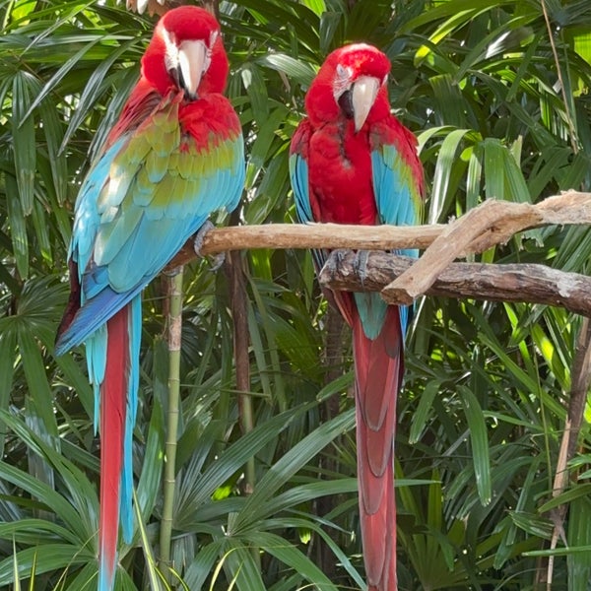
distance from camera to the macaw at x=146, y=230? 77.9 inches
